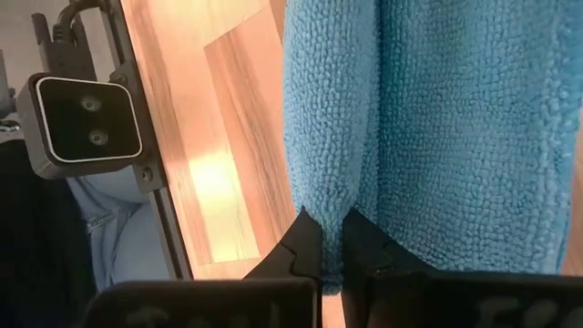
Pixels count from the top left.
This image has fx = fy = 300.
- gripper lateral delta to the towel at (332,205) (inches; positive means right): 0.1
